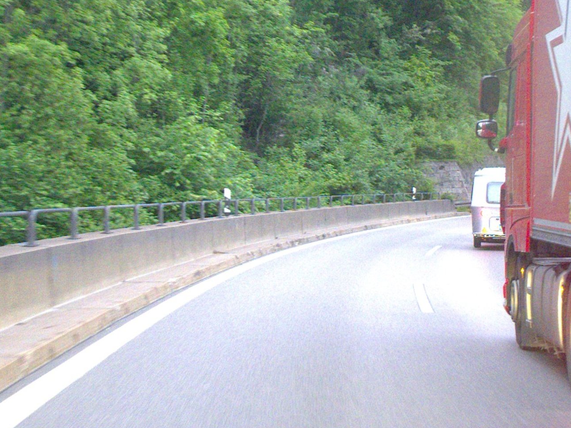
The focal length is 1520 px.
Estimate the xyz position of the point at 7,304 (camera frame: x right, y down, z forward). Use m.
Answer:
(-2.63, 0.85, 14.32)

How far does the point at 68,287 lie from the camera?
1744cm

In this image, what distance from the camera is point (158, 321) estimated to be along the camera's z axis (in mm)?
17551

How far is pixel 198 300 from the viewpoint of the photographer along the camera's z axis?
20.7m

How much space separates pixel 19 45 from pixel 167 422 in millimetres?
45444

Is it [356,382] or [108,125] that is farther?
[108,125]

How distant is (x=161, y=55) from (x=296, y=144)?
42.4 feet

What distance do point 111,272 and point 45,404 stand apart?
9.50 m

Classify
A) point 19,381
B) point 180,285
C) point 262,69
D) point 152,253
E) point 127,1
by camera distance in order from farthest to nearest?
1. point 262,69
2. point 127,1
3. point 152,253
4. point 180,285
5. point 19,381

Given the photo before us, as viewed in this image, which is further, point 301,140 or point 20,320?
point 301,140

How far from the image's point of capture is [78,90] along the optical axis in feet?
173

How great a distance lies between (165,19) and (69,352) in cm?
5851

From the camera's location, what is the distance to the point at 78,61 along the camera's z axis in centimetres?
6537

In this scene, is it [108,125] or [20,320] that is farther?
[108,125]

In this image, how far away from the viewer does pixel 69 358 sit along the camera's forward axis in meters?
13.5

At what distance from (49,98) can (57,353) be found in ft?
131

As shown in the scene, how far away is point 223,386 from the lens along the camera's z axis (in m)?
12.0

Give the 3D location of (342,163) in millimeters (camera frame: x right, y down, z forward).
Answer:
(2644, -2315, 70203)

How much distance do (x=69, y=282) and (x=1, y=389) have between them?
261 inches

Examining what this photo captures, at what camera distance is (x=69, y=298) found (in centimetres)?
1742

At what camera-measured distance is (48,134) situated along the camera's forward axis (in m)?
52.1

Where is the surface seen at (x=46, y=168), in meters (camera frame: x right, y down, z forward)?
(-7.85, -1.49, 49.99)

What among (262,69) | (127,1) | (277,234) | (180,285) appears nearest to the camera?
(180,285)
